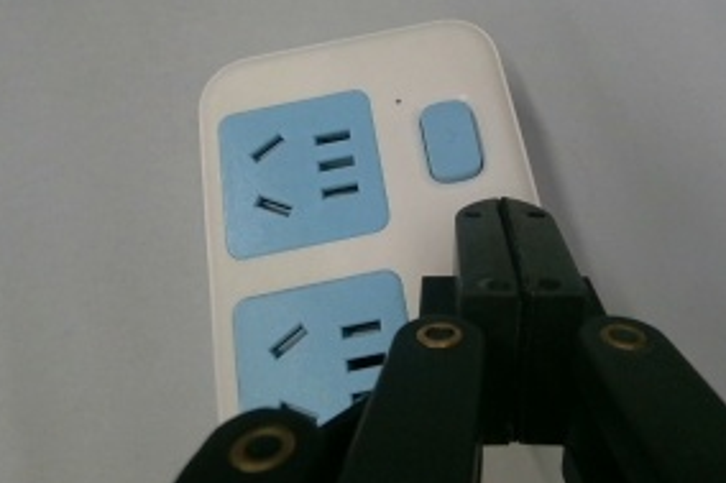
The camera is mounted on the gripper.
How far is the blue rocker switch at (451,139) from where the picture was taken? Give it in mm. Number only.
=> 119
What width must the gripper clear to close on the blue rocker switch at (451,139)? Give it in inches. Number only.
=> 0.4
